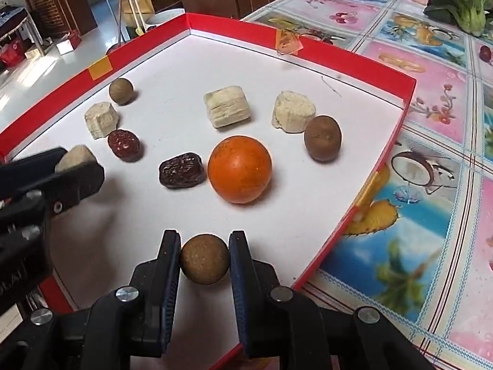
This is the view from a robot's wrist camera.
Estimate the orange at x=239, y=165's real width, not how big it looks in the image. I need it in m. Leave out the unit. 0.033
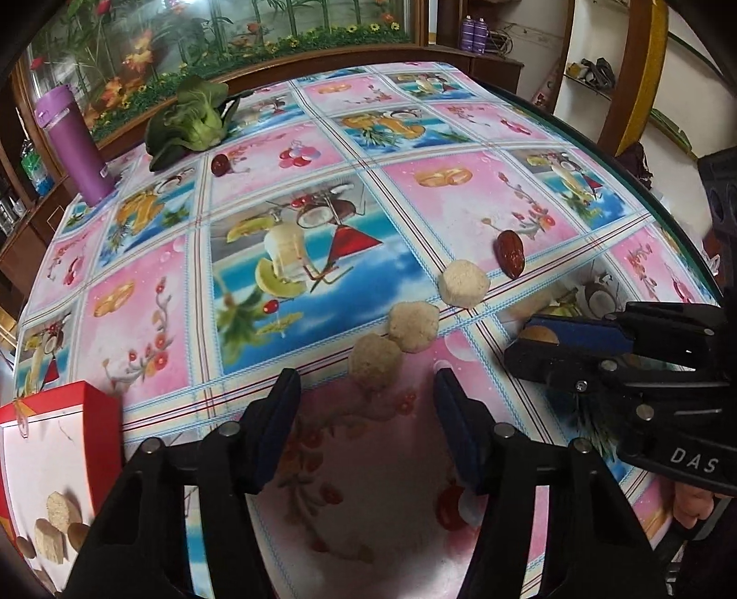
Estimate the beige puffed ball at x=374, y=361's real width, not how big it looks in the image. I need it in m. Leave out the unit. 0.023
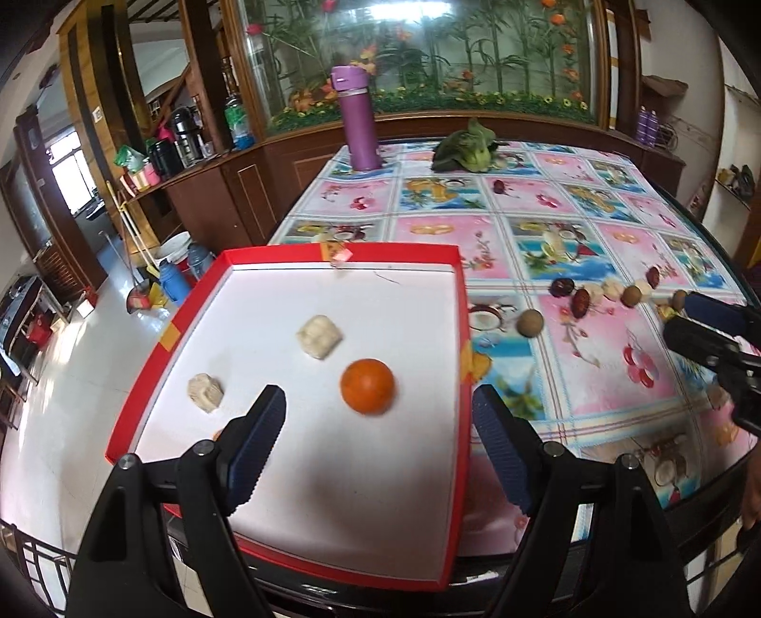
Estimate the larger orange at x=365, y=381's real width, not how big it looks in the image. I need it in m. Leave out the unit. 0.032
